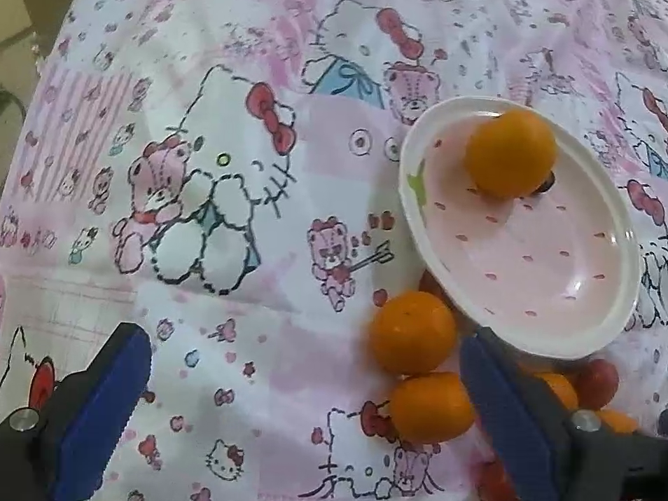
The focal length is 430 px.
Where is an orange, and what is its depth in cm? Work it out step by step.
Pixel: (412, 335)
Endpoints: (380, 365), (443, 302)
Size in the image = sqrt((443 - 380)^2 + (365 - 302)^2) = 89 px
Actual size: about 4.4 cm
Distance = focal length * actual size / size in the image = 430 * 4.4 / 89 = 21.3 cm
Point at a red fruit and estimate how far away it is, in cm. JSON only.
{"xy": [493, 487], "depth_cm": 17.7}
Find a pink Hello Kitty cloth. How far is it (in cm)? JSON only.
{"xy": [256, 40], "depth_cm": 27.7}
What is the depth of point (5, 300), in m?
0.223
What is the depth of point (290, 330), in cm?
20.3
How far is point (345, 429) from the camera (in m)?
0.190
